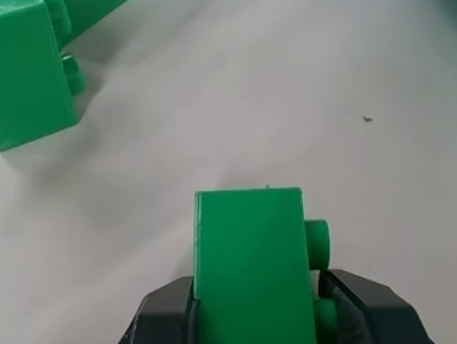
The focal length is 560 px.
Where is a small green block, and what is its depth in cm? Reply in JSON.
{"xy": [251, 280], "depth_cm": 8.7}
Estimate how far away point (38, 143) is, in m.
0.132
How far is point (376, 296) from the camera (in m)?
0.079
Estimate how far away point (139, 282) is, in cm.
11.4
